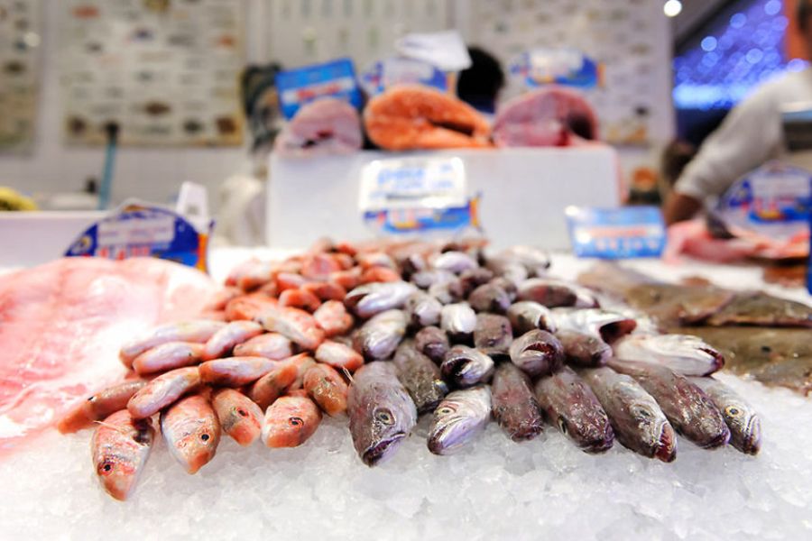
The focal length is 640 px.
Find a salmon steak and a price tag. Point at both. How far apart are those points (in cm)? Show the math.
Salmon steak: at (423, 121), depth: about 92.4 cm
Price tag: at (412, 184), depth: about 86.0 cm
Offset in the image plane: about 10.1 cm
Depth offset = 92.4 - 86.0 = 6.4 cm
Total distance = sqrt(offset in the image plane^2 + depth offset^2) = sqrt(10.1^2 + 6.4^2) = 12.0 cm
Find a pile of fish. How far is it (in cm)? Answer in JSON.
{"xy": [410, 365], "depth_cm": 50.2}
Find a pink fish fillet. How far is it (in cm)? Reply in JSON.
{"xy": [545, 119], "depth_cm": 94.7}
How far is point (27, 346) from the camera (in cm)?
54.4
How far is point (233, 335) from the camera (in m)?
0.53
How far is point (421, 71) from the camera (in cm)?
97.1
